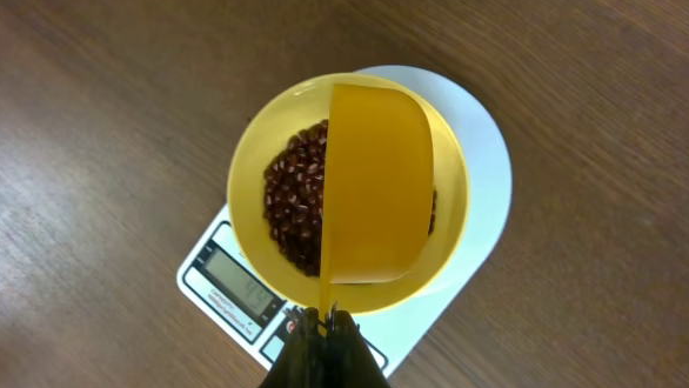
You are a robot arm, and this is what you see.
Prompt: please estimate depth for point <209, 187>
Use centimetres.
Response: 28.1 centimetres

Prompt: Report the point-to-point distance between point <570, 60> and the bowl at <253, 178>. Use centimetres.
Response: 22.9 centimetres

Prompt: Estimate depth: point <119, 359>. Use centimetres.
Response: 27.9 centimetres

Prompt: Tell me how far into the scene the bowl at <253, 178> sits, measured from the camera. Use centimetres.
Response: 20.8 centimetres

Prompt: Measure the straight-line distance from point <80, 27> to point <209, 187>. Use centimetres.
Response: 17.8 centimetres

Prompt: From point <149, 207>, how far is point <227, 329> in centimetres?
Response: 11.0 centimetres

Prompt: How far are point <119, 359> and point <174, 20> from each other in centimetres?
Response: 26.4 centimetres

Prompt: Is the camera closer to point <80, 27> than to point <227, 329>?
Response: No

